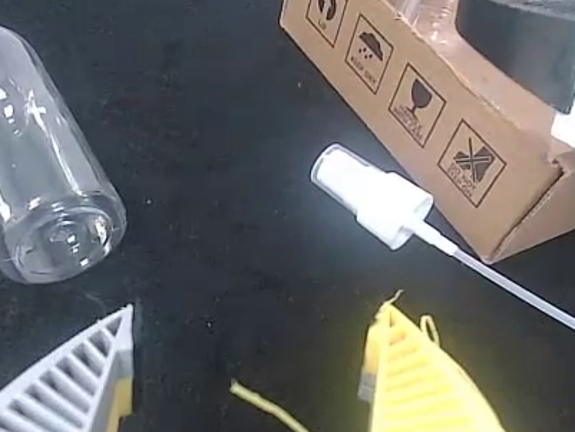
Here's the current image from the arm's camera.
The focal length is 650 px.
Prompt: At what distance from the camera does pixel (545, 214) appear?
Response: It's roughly 0.229 m from the lens.

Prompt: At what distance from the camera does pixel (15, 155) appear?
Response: It's roughly 0.196 m from the lens.

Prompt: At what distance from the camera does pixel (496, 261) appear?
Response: It's roughly 0.247 m from the lens.

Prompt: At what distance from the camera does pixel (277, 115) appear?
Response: It's roughly 0.282 m from the lens.

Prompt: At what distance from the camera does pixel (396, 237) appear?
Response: It's roughly 0.235 m from the lens.

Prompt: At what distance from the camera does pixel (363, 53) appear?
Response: It's roughly 0.273 m from the lens.

